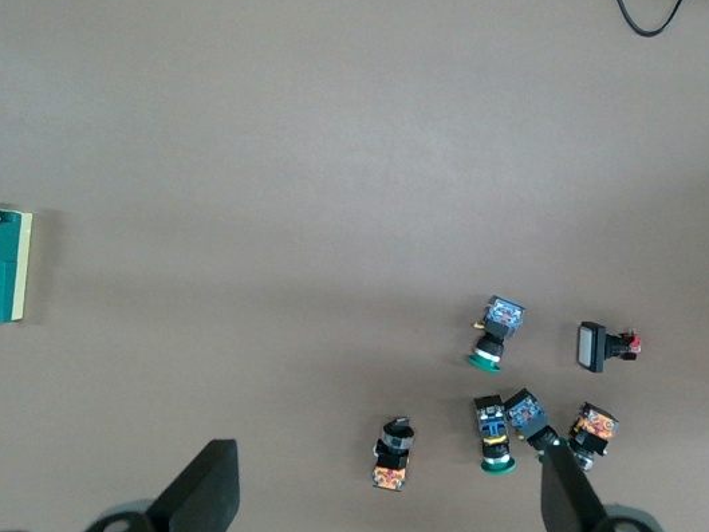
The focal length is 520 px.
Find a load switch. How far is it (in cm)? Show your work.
Location: (15, 267)
Edge pixels: (14, 211), (14, 320)
Apparent span = 320 - 211 = 109 px
Actual span ≈ 12.0 cm
Distance = focal length · actual span / apparent span = 520 · 12.0 / 109 = 57.2 cm
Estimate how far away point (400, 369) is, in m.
0.58
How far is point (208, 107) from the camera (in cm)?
55.3
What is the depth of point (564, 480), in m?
0.12
